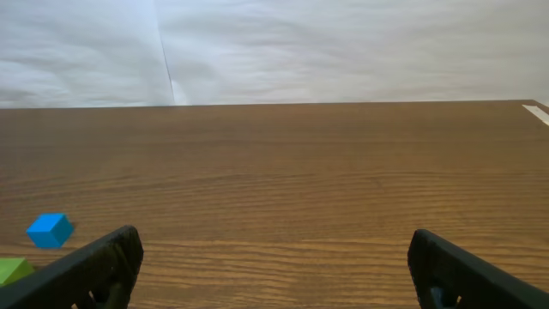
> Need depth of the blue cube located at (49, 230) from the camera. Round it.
30 centimeters
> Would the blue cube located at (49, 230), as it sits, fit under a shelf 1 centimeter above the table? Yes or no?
no
